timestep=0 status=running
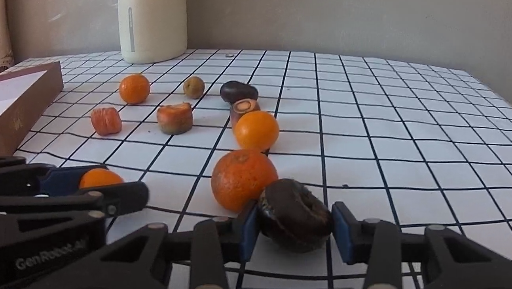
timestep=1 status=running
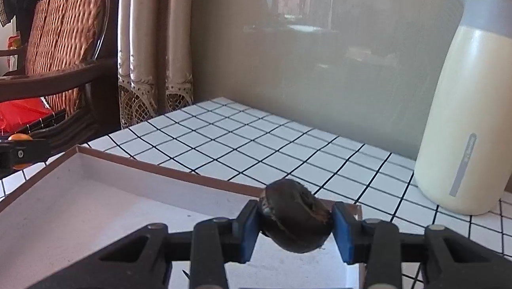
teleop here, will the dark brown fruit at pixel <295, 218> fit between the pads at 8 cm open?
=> yes
